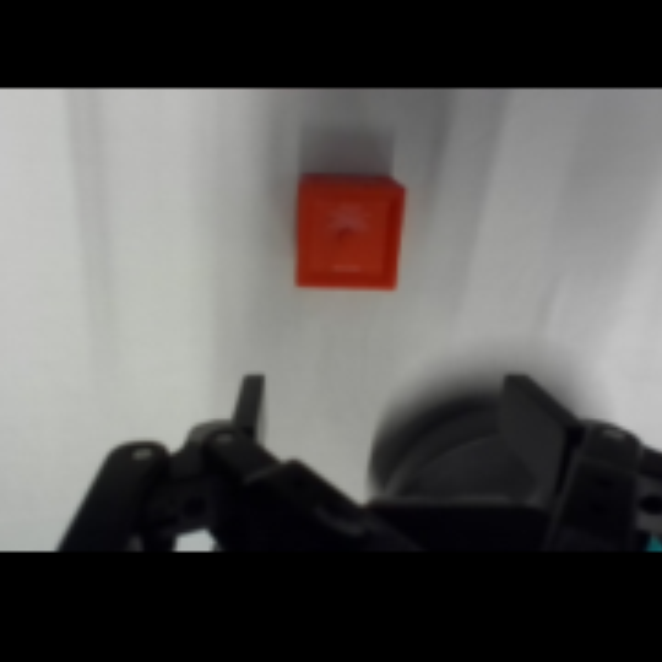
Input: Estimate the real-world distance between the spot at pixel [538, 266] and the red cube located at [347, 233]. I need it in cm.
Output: ~13.8 centimeters
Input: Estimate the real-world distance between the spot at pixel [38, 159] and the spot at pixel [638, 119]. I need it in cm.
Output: ~35.5 centimeters
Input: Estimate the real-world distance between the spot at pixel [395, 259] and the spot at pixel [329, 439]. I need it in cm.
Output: ~16.5 centimeters
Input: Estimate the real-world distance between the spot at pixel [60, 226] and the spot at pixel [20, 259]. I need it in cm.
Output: ~3.9 centimeters
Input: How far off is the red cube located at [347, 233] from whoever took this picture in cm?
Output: ~23.6 centimeters
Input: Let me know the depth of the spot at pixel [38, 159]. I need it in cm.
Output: ~26.3 centimeters
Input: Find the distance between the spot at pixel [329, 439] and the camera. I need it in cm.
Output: ~34.5 centimeters
